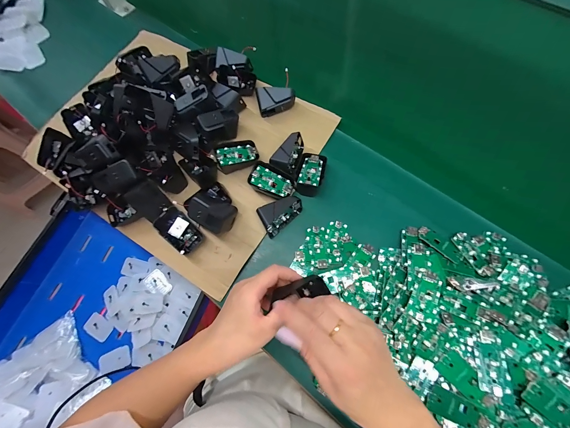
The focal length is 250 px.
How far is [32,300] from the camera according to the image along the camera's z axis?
0.650 metres

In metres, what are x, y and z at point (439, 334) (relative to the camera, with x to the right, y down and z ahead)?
(0.191, 0.149, 0.315)

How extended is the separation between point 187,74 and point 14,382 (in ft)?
2.488

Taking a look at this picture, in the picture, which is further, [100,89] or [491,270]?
[100,89]

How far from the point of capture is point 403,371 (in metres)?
0.312

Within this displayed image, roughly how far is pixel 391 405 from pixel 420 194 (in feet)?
0.944

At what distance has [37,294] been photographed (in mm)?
656

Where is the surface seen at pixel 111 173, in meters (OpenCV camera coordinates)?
(-0.263, -0.061, 0.385)

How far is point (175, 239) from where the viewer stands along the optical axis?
0.387 metres

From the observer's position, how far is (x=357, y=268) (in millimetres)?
362

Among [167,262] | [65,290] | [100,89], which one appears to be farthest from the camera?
[65,290]

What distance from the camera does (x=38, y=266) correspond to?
645 mm

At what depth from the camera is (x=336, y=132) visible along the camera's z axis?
451 mm

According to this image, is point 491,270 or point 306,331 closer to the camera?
point 306,331

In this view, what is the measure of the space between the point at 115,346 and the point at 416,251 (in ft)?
2.306

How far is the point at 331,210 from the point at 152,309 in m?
0.496

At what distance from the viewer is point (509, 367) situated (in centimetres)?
29.1

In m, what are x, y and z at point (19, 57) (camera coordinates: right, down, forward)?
(-0.610, -0.359, 0.583)

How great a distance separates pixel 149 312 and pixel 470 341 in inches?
24.84

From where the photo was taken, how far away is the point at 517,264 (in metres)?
0.339

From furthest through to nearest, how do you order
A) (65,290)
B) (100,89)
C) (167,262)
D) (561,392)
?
(65,290) > (100,89) > (167,262) > (561,392)

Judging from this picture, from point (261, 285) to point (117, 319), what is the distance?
21.67 inches

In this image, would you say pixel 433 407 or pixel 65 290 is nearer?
pixel 433 407
